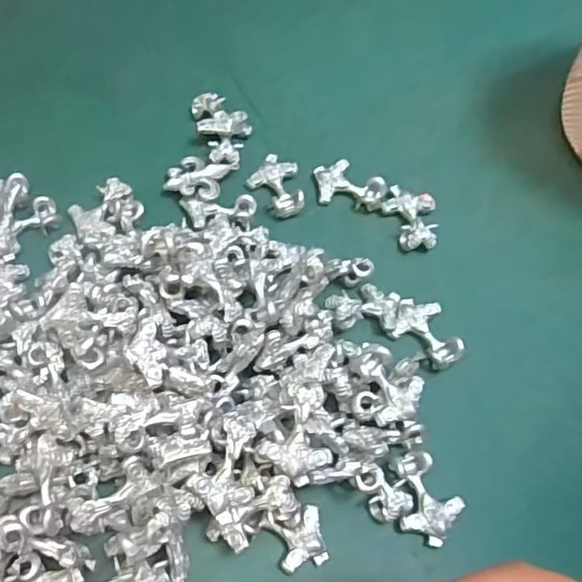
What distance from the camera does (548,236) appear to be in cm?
39.4

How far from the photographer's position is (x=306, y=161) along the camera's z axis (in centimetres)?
38.5

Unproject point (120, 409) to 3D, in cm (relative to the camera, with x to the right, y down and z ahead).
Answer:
(-7.7, 5.3, 25.8)

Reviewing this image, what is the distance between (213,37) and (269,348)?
0.248 m

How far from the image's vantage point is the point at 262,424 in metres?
0.265

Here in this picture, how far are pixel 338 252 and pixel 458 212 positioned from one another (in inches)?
3.01

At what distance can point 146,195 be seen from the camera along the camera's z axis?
351mm

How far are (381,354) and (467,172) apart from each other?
0.162 metres

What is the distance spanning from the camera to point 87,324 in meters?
0.269

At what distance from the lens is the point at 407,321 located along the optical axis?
33.9 cm

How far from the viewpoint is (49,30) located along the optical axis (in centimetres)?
42.0

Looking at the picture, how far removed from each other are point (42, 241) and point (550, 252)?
29.1 centimetres

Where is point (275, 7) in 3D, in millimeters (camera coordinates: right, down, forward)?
(-17, -200, 471)

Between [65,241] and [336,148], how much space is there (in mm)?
177

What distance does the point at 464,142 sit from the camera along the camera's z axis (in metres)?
0.425

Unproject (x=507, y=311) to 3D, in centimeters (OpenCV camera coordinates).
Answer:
(11.3, 1.4, 35.9)

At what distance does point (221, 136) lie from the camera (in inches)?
14.73
